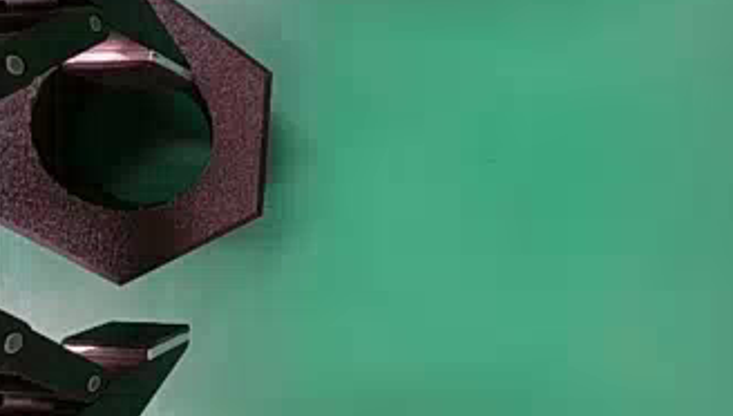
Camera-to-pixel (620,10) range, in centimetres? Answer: About 33.0 cm
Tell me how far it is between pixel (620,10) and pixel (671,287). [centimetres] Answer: About 20.7 cm
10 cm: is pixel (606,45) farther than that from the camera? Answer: Yes
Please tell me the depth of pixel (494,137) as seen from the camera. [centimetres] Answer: About 32.5 cm
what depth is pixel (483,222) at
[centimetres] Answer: About 32.6 cm
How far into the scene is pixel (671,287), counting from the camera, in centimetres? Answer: About 34.4 cm
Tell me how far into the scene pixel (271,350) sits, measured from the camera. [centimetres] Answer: About 31.3 cm
